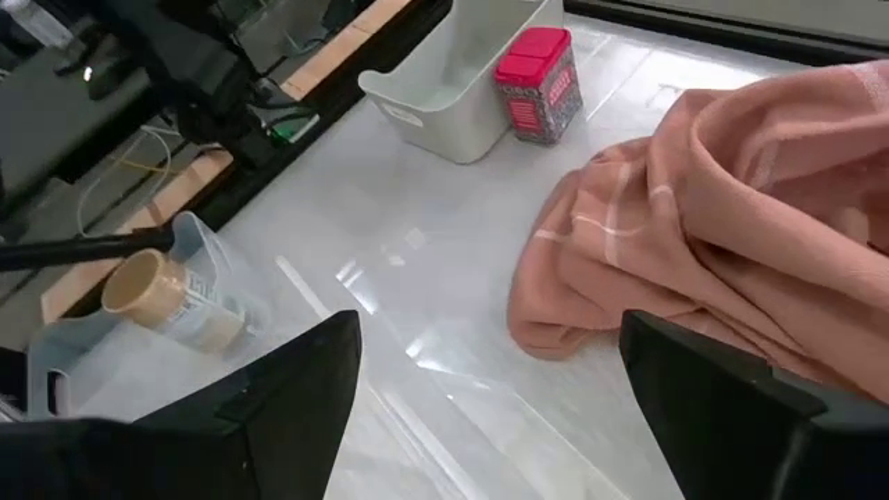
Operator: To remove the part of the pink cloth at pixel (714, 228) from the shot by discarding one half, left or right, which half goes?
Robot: Right.
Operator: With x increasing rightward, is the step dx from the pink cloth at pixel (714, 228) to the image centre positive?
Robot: No.
